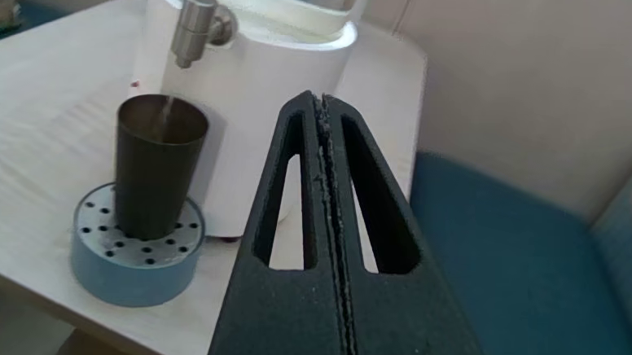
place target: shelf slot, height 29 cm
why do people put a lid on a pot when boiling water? it traps heat so the water boils faster.
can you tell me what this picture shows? a black gripper points toward a light-coloured table where a dark cup stands on a round blue base with holes, under the metal spout of a white container.
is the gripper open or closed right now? closed
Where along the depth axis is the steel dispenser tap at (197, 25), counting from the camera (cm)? 38.1
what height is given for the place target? 29 cm
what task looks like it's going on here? filling a cup from a dispenser
